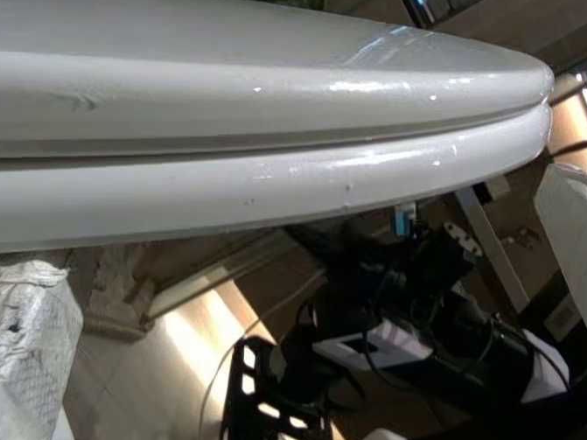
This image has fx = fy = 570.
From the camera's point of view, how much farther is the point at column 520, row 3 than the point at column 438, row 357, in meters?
0.816 m

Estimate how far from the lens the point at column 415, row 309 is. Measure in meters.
0.659 m

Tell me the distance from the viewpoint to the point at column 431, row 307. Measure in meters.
0.652 m

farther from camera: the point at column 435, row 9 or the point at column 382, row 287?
the point at column 435, row 9

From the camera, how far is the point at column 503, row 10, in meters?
1.491 m

